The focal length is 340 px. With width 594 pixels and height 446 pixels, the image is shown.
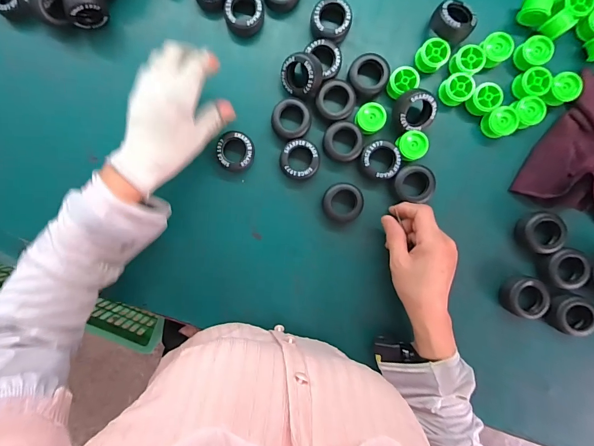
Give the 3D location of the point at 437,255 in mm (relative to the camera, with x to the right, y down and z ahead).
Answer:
(150, 36, 393)

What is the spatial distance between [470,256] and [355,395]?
0.896ft

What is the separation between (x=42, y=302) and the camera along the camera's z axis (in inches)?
12.02

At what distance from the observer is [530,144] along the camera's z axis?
18.16 inches

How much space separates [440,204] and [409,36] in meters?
0.220

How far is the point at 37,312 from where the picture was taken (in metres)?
0.303

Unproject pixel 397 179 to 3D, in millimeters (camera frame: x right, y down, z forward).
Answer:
(120, -54, 438)

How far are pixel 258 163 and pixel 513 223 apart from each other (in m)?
0.327

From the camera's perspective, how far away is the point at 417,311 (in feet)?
1.321

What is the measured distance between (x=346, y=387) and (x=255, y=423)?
8.8 centimetres

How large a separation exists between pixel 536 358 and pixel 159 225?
1.606 ft

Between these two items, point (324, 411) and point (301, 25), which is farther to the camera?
point (301, 25)

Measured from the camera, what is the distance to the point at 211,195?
1.472 feet

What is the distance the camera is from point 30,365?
27.4 centimetres

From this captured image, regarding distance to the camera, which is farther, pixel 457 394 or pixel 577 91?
pixel 577 91

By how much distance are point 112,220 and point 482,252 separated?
17.35 inches

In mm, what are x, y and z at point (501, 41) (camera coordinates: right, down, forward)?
(238, -214, 434)

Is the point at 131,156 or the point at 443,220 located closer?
the point at 131,156

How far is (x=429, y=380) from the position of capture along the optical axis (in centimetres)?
39.7

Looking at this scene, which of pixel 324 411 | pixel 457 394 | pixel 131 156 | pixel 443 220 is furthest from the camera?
pixel 443 220

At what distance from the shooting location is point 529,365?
464mm

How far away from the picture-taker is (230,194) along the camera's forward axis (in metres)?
0.448

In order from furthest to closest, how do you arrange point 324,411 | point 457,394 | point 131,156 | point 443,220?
point 443,220
point 457,394
point 131,156
point 324,411
